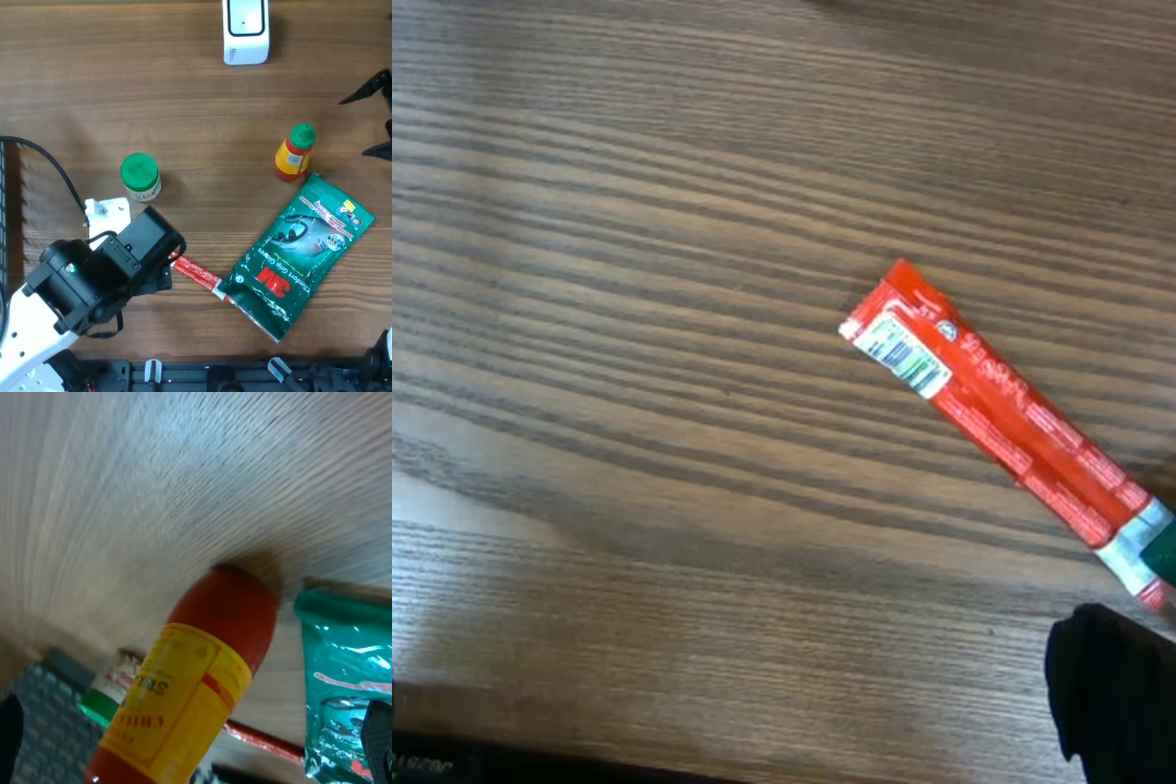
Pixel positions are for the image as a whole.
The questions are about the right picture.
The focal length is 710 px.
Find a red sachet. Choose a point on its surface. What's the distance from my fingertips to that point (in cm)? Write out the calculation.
Where the fingertips would meet: at (724, 643), depth ≈ 9.5 cm
Red sachet: at (1005, 427), depth ≈ 24.6 cm
Forward = object depth − fingertip depth = 24.6 − 9.5 = 15.1 cm
Right of the fingertips ≈ 9.6 cm
Down from the fingertips ≈ -2.2 cm
Distance = √(forward² + right² + down²) = √(15.1² + 9.6² + (-2.2)²) = 18.0 cm
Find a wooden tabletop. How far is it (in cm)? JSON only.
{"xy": [515, 283], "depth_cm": 24.8}
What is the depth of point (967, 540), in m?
0.258
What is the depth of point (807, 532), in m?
0.258
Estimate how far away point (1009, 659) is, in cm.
26.3
